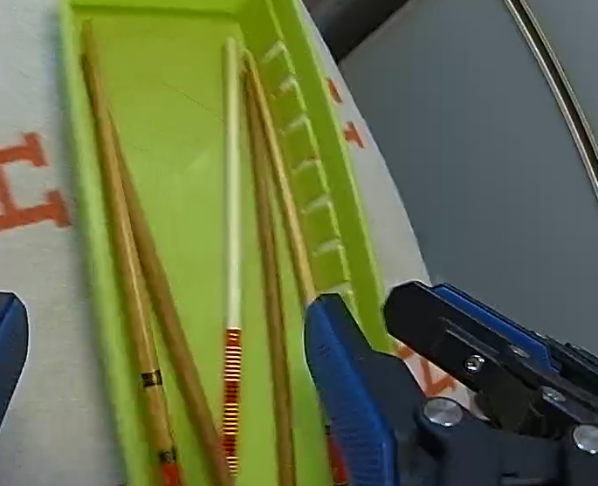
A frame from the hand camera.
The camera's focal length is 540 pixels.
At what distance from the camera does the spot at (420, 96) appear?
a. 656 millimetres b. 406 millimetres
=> a. 656 millimetres
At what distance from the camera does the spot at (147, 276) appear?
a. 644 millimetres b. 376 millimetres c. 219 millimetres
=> c. 219 millimetres
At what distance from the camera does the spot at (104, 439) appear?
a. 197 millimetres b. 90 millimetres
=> a. 197 millimetres
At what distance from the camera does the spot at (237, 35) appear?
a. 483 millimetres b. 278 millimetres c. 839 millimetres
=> b. 278 millimetres
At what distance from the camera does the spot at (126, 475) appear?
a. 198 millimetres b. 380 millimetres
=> a. 198 millimetres
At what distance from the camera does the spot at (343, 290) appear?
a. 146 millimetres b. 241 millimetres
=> b. 241 millimetres
